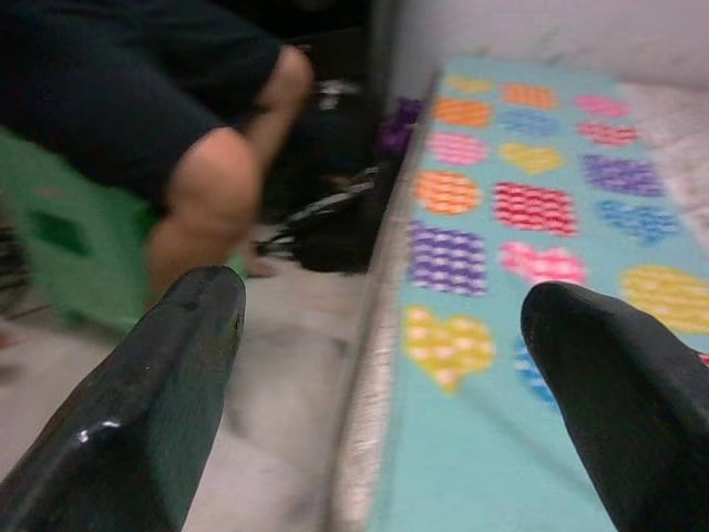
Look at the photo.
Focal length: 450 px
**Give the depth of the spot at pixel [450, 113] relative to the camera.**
Looks like 105.5 cm.

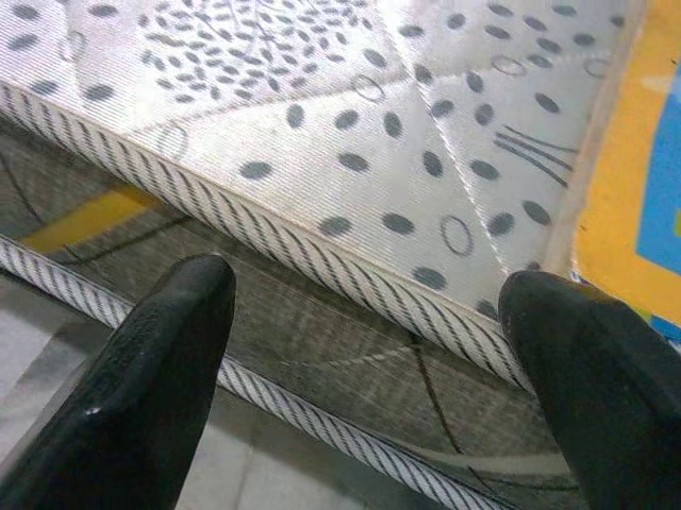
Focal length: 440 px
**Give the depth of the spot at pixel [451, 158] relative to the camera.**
Looks like 12.4 cm.

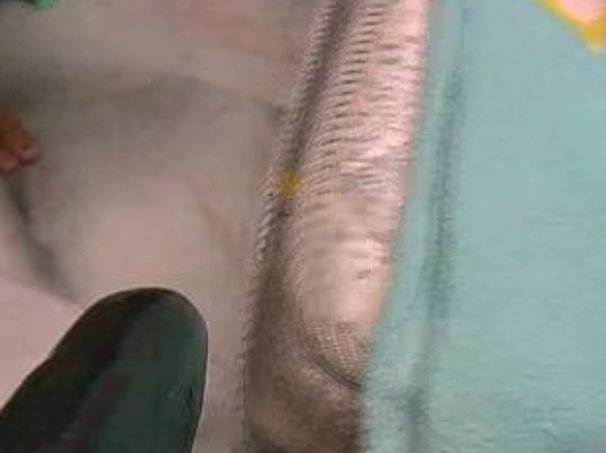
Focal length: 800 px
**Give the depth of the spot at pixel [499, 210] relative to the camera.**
Looks like 25.6 cm.

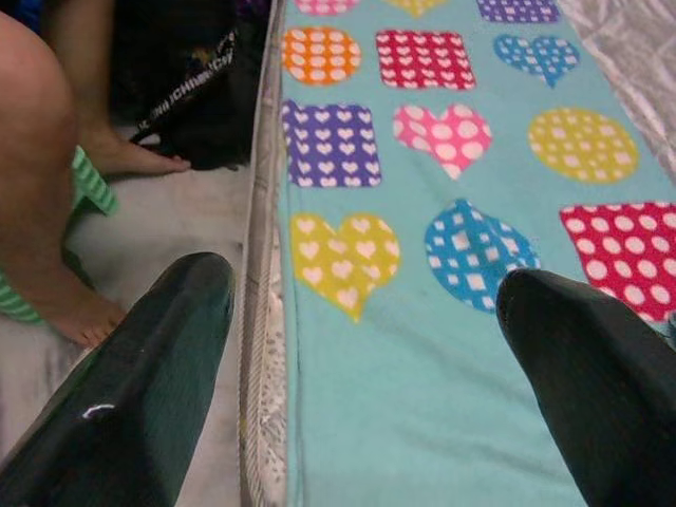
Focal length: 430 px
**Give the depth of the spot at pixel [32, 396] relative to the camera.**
Looks like 77.1 cm.

